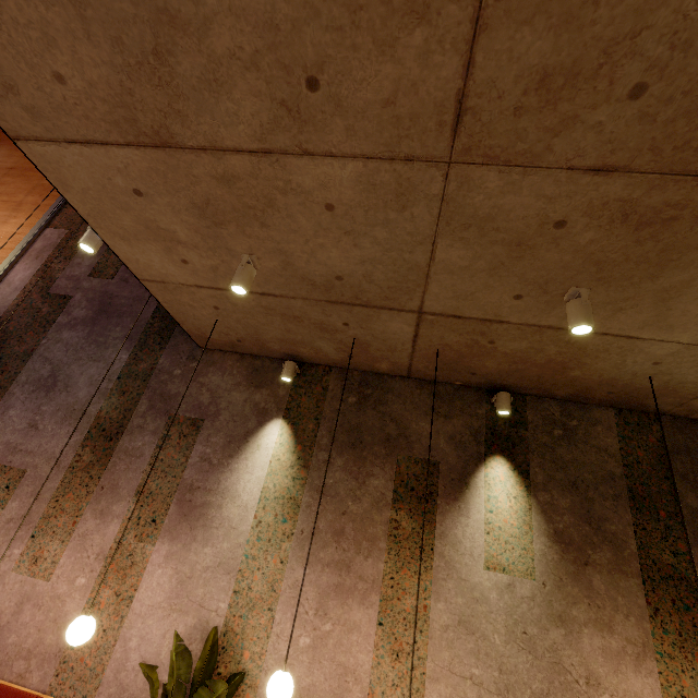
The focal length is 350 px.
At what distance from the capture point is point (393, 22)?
151 cm

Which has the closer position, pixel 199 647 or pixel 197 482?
pixel 199 647

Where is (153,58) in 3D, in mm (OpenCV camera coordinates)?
(-1018, -1511, 1814)

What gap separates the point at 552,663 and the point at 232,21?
5.24m

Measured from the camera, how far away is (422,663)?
3.24m

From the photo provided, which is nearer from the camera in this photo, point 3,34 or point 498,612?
point 3,34

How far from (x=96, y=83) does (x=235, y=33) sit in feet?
3.14

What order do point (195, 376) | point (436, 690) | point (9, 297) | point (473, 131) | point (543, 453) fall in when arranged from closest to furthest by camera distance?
point (473, 131) → point (436, 690) → point (543, 453) → point (195, 376) → point (9, 297)

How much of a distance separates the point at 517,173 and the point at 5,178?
1029cm

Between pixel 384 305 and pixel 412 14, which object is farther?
pixel 384 305

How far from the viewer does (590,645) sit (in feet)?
10.6

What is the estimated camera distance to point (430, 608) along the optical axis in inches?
135

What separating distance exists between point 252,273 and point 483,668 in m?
4.13

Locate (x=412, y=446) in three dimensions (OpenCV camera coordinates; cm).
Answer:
(77, 117, 420)

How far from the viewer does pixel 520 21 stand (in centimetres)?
143

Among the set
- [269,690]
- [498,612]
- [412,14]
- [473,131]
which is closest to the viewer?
[412,14]

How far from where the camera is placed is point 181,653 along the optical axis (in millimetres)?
2922

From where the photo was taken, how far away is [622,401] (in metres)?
4.09

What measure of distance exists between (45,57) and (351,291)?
239 cm

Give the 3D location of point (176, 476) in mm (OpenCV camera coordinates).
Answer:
(-2088, 1534, 4215)

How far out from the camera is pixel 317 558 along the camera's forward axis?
3701 mm

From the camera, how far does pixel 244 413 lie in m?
4.54

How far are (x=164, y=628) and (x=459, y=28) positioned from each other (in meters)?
5.18
